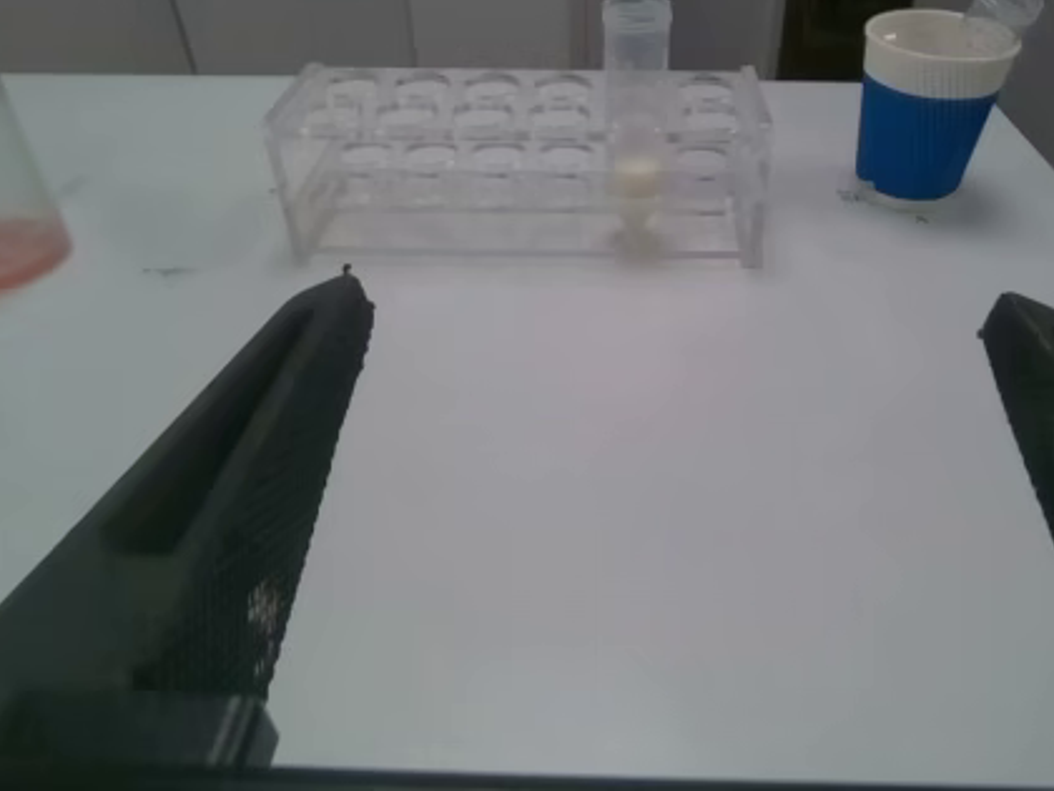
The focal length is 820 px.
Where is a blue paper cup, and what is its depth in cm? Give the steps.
Location: (919, 154)
Edges: (930, 204), (945, 11)
Span in pixels = sqrt((945 - 930)^2 + (204 - 11)^2) = 194 px
Actual span ≈ 10.4 cm
Distance = focal length * actual span / span in pixels = 820 * 10.4 / 194 = 44.0 cm
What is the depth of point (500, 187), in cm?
41.6
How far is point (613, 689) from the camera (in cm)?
24.3
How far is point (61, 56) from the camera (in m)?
1.29
